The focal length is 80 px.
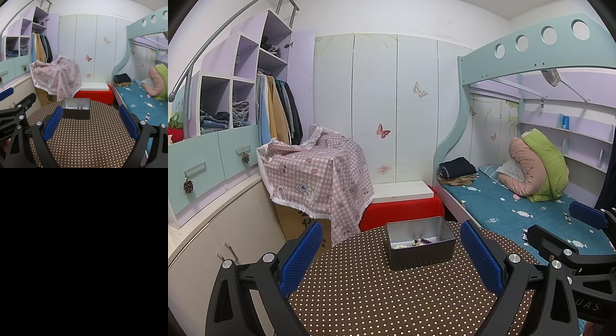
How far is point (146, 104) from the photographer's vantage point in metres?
0.83

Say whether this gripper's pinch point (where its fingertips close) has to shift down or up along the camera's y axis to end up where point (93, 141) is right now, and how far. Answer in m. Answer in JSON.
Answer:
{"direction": "down", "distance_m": 0.184}

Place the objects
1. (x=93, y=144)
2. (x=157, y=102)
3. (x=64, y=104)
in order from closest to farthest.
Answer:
(x=93, y=144), (x=64, y=104), (x=157, y=102)

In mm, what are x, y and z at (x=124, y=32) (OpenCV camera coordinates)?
(805, -1073, 1226)

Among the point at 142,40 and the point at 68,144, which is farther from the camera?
the point at 142,40

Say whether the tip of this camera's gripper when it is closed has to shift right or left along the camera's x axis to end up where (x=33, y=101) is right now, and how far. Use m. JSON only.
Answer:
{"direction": "left", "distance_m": 0.107}

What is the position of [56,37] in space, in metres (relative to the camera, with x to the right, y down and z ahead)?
(-0.572, -0.928, 1.337)

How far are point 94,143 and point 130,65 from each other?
168.2 centimetres

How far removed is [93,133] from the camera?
0.29 m

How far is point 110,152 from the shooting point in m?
0.20

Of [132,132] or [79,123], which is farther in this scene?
[79,123]

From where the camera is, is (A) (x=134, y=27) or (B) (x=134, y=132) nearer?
(B) (x=134, y=132)

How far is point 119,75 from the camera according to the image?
56.61 inches

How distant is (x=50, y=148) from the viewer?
21.3 cm

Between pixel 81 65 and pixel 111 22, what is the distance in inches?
43.59

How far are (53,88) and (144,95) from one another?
4.541 feet

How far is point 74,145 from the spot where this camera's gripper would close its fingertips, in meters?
0.23

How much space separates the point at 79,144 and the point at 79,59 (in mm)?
1495

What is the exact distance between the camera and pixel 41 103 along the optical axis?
112.9cm

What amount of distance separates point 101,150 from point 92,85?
135.7 cm

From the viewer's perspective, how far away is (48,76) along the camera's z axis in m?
0.90

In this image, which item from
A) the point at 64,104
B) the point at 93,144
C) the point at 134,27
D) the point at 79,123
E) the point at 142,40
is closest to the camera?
the point at 93,144

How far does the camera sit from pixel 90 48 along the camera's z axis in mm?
1450

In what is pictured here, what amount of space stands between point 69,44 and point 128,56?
4.010 feet

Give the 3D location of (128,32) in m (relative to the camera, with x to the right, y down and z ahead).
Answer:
(0.857, -1.041, 1.169)

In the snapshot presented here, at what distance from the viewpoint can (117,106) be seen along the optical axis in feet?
4.68

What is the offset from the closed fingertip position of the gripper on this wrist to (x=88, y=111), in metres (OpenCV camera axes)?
(0.006, 0.088, 0.222)
